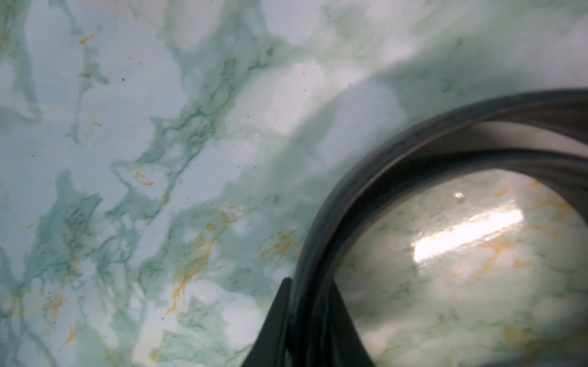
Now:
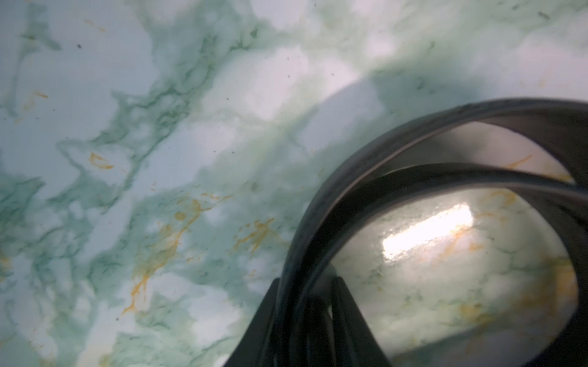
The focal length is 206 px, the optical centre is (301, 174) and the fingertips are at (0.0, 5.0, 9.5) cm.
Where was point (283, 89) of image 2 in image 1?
[300, 103]
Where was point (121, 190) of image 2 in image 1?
[161, 204]
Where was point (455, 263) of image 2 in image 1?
[497, 281]
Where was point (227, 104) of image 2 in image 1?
[248, 122]
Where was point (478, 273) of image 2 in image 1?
[526, 294]
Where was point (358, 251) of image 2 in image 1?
[384, 264]
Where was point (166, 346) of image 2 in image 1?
[203, 345]
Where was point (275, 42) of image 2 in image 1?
[290, 58]
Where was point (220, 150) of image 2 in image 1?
[244, 165]
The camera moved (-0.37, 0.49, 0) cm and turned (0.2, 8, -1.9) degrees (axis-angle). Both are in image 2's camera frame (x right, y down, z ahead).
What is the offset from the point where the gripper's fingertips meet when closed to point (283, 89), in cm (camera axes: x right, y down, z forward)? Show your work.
Match in image 1: (300, 103)
Lens distortion: small, but non-square pixels can throw off triangulation
Depth by eye ≈ 7.9 cm
Right of the camera ≈ -0.7 cm
Down from the camera ≈ -3.1 cm
Offset = (right, down, depth) - fingertips = (-0.7, -3.1, 7.9) - (0.0, 5.0, 9.5) = (-0.7, -8.1, -1.6) cm
If I closed now, would that point be between the fingertips? no
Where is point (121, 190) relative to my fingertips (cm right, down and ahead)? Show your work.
Match in image 1: (161, 204)
Lens distortion: small, but non-square pixels can throw off triangulation
Depth by eye ≈ 9.2 cm
Right of the camera = (x - centre x) × depth / focal length = (121 - 301) × 9.2 / 206 = -8.0 cm
Down from the camera = (y - centre y) × depth / focal length = (190 - 174) × 9.2 / 206 = 0.7 cm
Offset = (right, down, depth) - fingertips = (-8.0, 0.7, 9.2) - (0.0, 5.0, 9.5) = (-8.0, -4.3, -0.3) cm
If I closed now, would that point be between the fingertips? no
